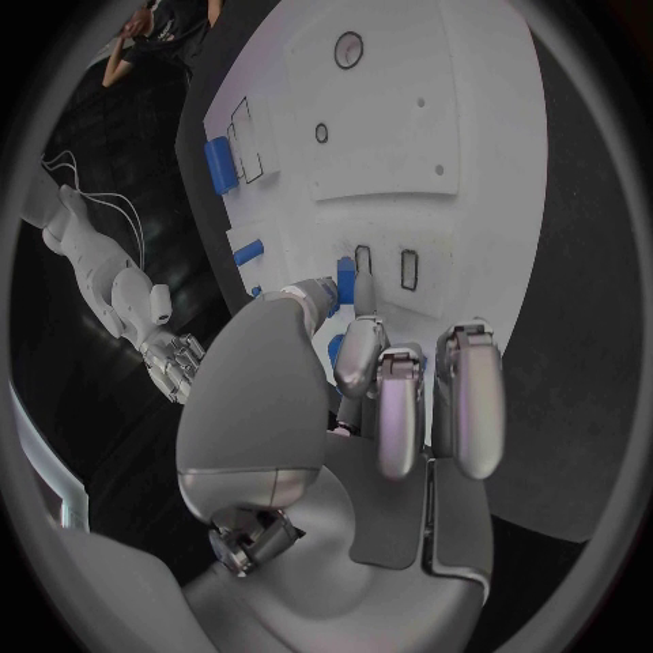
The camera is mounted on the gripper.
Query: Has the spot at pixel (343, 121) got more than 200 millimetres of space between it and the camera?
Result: no
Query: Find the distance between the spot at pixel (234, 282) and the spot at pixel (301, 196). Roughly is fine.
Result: about 274 millimetres
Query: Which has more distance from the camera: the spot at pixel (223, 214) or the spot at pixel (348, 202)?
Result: the spot at pixel (223, 214)
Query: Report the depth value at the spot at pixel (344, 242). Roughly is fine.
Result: about 141 millimetres
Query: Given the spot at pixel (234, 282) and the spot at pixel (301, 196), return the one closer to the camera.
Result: the spot at pixel (301, 196)
